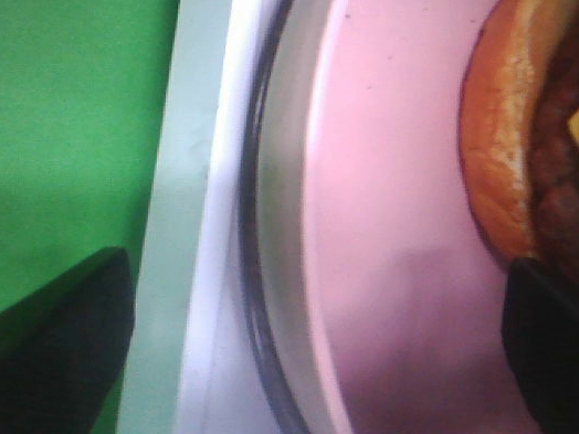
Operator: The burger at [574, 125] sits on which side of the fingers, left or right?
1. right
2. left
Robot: 1. right
